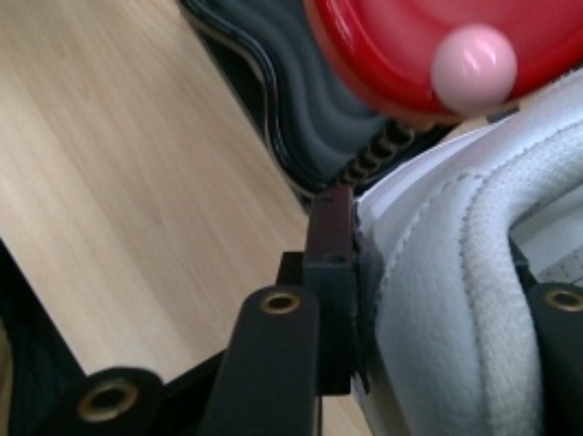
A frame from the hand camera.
To pick up the pink knob @ (x=474, y=64), how wide is it across?
A: 3.0 centimetres B: 1.2 centimetres C: 1.9 centimetres
A: 3.0 centimetres
